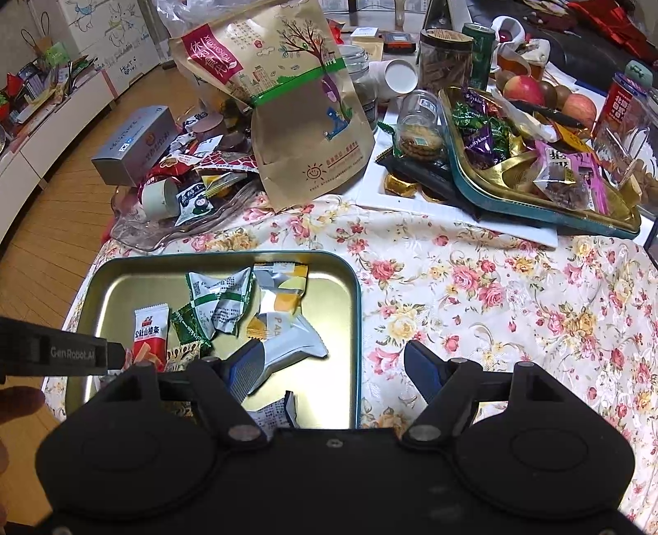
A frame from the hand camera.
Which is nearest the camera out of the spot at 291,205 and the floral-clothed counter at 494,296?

The floral-clothed counter at 494,296

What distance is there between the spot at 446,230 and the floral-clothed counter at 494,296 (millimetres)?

Roughly 76 mm

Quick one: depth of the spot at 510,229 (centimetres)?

Roughly 27.0 cm

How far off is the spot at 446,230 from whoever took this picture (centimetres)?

Roughly 27.5 cm

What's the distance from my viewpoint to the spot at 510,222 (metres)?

Roughly 0.272 m

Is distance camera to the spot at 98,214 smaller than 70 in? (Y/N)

Y

